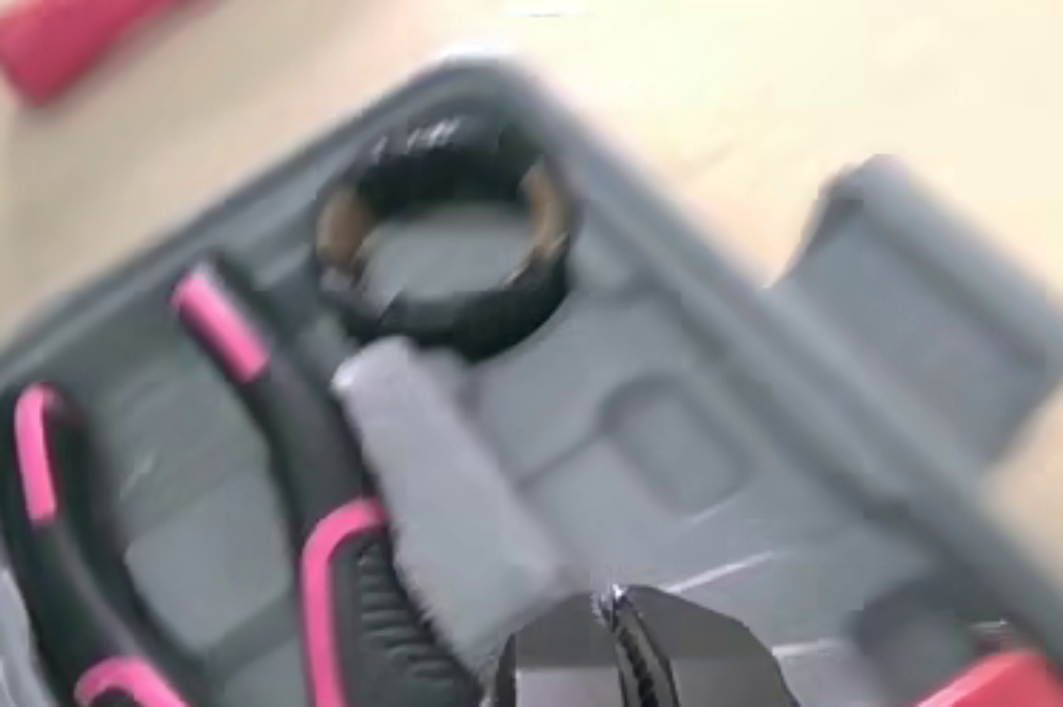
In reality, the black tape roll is 0.045 metres wide.
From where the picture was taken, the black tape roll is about 0.197 metres away.
